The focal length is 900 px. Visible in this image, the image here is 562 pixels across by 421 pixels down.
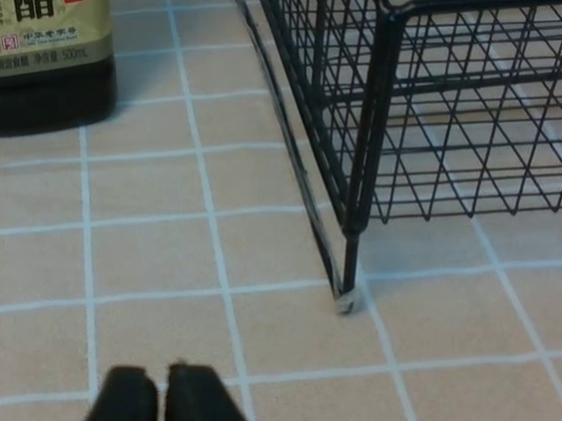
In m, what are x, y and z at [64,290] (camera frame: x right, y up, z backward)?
(-0.075, -0.028, -0.307)

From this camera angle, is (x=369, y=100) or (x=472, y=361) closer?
(x=369, y=100)

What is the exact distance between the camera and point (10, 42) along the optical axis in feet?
1.10

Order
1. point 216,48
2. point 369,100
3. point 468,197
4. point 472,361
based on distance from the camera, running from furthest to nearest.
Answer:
point 216,48 > point 468,197 > point 472,361 > point 369,100

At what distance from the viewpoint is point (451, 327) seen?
0.31 meters

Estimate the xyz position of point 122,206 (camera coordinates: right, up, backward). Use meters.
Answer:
(-0.060, 0.002, -0.341)

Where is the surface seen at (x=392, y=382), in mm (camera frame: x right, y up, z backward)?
(34, -53, -289)

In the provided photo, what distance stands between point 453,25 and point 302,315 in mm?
199

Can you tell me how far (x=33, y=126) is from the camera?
367mm

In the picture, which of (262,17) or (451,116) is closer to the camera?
(451,116)

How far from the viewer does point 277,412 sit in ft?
0.91

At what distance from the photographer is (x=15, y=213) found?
33.5cm

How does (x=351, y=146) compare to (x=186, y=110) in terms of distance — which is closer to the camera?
(x=351, y=146)

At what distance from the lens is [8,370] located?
28.0 cm

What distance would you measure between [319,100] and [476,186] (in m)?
0.08

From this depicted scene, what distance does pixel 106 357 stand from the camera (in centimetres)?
28.7

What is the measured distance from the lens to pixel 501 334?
1.008ft

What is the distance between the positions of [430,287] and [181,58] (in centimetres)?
17.0

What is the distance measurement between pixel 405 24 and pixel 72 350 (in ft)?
0.48

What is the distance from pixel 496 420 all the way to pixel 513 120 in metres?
0.15

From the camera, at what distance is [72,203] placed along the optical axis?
1.120ft

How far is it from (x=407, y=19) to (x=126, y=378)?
0.15 meters

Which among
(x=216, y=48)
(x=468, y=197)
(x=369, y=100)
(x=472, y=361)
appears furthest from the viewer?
(x=216, y=48)
